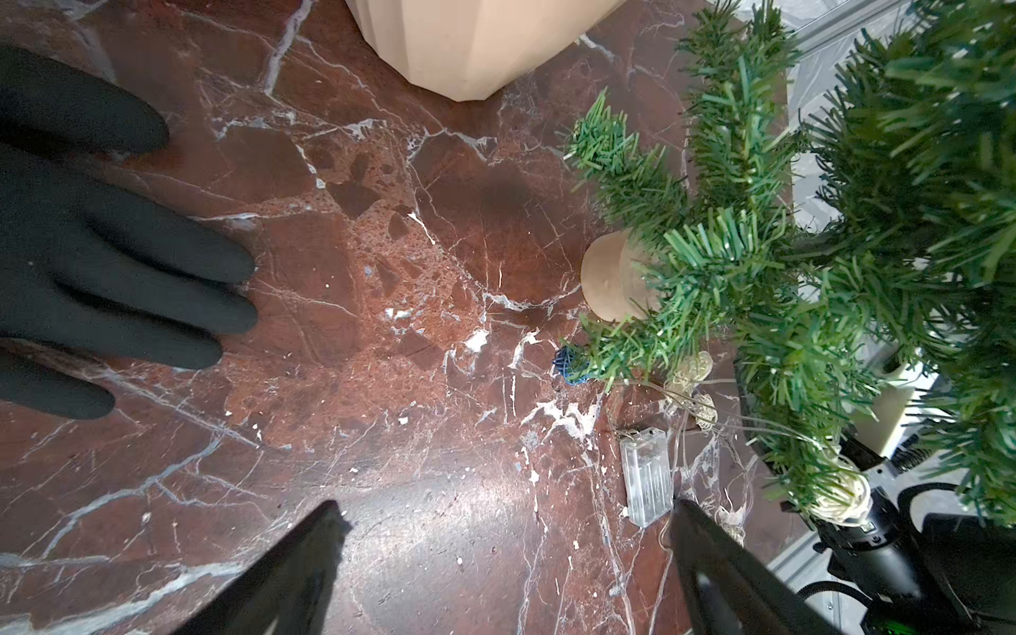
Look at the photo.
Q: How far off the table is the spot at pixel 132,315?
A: It's 1.8 cm up.
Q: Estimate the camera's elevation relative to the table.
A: The camera is at 25.9 cm.
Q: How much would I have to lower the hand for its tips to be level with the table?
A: I'd estimate 17.5 cm.
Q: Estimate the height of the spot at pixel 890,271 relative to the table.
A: It's 20.2 cm up.
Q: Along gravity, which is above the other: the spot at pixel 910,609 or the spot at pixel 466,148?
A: The spot at pixel 910,609 is higher.
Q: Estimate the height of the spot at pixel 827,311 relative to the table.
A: It's 19.4 cm up.
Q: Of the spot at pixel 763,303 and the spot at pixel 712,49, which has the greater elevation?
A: The spot at pixel 763,303 is higher.
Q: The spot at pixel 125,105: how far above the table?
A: Its height is 2.2 cm.
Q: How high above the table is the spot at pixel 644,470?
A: It's 1.9 cm up.
